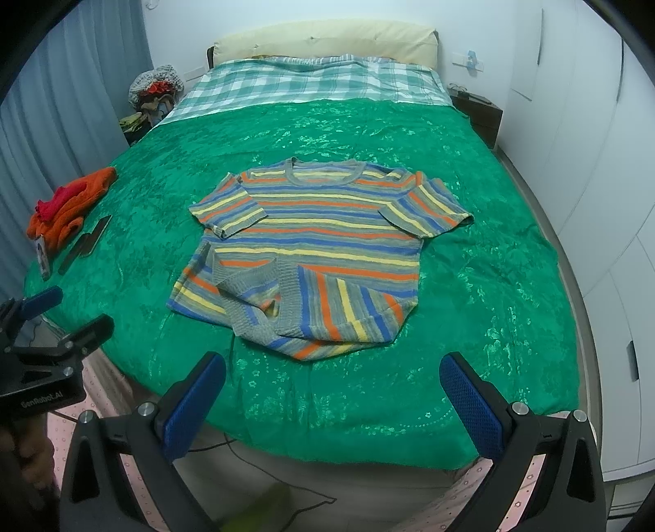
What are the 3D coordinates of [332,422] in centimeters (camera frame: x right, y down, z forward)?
(0.1, 15.3, 24.2)

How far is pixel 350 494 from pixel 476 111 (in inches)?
81.17

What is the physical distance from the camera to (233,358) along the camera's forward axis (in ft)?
0.941

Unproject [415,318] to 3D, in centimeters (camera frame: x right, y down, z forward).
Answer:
(10.7, 4.7, 30.5)

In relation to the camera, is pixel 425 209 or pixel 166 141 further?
pixel 166 141

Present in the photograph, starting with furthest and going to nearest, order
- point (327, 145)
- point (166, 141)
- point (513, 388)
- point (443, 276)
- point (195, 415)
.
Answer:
point (166, 141) > point (327, 145) > point (443, 276) > point (513, 388) > point (195, 415)

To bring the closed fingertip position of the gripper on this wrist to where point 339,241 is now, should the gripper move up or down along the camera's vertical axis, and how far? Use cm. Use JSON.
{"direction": "up", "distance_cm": 9.8}

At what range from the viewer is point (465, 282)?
32.7 centimetres

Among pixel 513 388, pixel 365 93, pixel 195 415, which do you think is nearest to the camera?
pixel 195 415

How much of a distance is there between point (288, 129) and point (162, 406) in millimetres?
842

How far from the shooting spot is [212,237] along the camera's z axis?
1.362ft

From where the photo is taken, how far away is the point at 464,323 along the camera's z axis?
29.2 centimetres

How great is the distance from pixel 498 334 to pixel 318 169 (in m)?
0.474

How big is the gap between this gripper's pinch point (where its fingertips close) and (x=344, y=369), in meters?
0.161

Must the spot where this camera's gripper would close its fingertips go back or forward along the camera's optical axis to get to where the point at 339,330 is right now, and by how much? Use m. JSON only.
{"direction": "forward", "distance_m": 0.148}

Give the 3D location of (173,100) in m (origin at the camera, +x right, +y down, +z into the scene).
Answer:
(-1.520, -1.737, 1.583)

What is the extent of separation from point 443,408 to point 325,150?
0.602 metres

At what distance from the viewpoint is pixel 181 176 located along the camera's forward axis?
0.587 metres

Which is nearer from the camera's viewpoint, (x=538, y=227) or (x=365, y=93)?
(x=538, y=227)

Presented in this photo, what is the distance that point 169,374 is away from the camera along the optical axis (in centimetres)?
27.3

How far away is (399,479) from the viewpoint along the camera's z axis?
55.8 centimetres

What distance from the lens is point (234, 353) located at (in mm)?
291

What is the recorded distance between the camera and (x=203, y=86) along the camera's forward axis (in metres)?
1.218

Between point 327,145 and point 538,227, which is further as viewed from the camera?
point 327,145

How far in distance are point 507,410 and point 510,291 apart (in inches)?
12.45

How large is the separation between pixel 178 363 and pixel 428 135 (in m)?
0.830

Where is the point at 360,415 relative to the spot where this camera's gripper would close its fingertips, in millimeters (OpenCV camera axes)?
(30, 109, 115)
